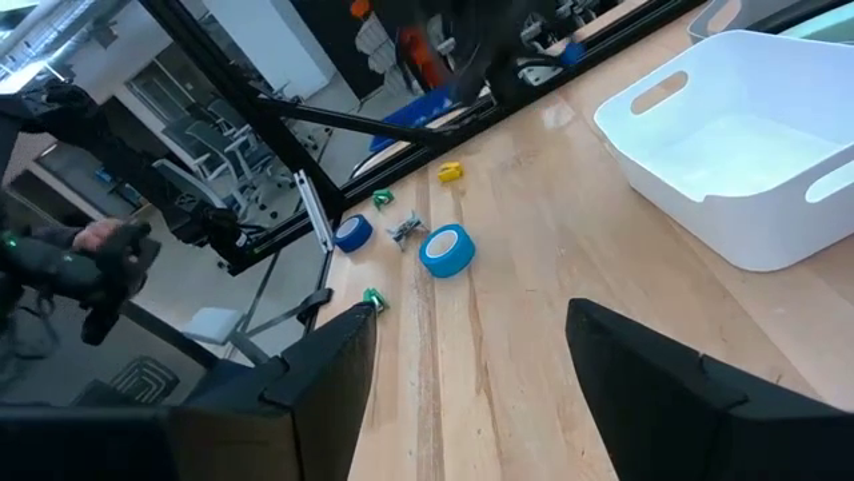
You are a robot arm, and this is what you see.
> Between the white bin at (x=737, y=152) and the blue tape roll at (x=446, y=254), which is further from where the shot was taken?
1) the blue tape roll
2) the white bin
1
